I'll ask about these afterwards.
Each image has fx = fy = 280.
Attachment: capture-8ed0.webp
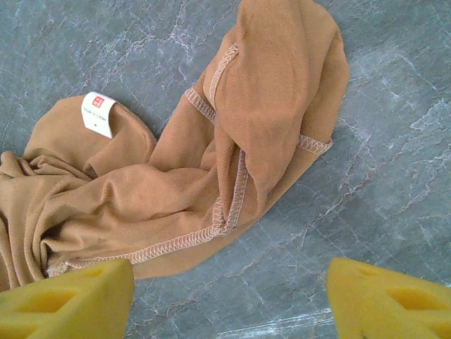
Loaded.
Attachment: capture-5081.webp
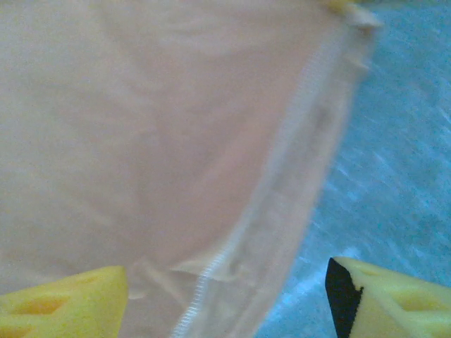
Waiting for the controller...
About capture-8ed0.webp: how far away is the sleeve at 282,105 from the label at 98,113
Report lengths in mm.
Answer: About 140 mm.
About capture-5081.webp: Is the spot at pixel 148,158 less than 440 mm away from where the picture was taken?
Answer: Yes
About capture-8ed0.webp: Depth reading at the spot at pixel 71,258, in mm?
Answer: Looks like 185 mm.
